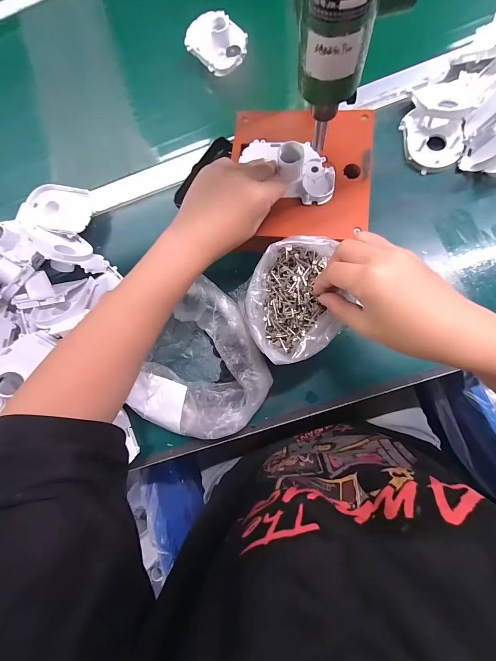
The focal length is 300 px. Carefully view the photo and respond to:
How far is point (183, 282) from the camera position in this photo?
247mm

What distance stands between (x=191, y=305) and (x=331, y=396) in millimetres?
196

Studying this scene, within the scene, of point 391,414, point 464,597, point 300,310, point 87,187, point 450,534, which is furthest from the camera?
point 391,414

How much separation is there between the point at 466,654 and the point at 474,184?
43.8 centimetres

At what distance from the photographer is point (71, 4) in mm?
460

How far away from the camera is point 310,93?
21.9 centimetres

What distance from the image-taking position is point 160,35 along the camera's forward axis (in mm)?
486

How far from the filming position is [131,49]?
46.7cm

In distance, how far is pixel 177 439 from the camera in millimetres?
357

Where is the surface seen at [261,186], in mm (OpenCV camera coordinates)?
(12, -126, 260)

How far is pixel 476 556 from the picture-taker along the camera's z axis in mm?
168

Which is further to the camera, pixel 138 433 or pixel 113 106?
pixel 113 106

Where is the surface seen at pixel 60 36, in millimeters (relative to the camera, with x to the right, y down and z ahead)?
(-287, -450, 456)

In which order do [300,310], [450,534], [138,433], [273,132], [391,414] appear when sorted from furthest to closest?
[391,414] → [138,433] → [273,132] → [300,310] → [450,534]

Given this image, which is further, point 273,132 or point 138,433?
point 138,433

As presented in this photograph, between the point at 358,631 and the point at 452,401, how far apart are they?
43.7 centimetres

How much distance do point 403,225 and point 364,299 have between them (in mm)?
216

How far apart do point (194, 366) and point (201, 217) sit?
18.5 cm

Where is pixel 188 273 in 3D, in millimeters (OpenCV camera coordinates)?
(-50, -47, 247)

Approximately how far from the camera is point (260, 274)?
0.872ft

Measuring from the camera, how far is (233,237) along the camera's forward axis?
0.850 ft

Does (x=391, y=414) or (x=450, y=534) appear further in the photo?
(x=391, y=414)
